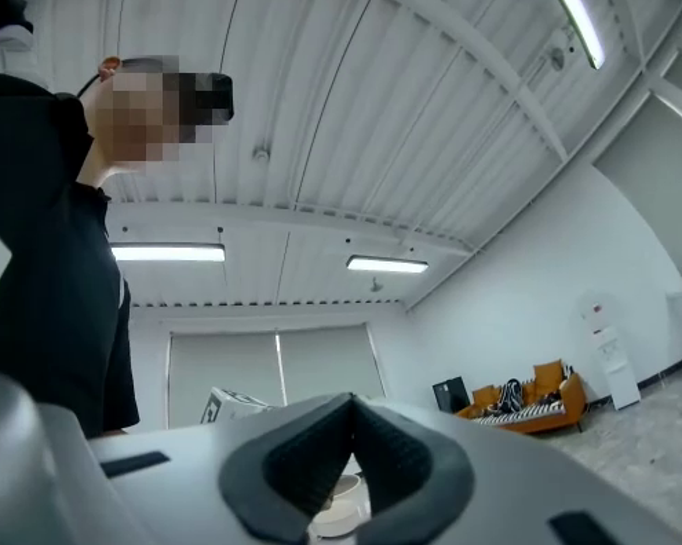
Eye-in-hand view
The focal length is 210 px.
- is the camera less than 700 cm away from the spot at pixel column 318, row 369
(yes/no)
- Yes.
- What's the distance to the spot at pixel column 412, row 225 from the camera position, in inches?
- 98.1 in.
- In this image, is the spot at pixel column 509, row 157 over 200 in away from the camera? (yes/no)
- No.
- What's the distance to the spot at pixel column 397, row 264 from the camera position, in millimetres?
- 2518 mm.
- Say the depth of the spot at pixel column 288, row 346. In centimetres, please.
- 337.1 cm.
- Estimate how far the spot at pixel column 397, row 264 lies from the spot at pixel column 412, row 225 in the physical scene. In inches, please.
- 21.3 in.
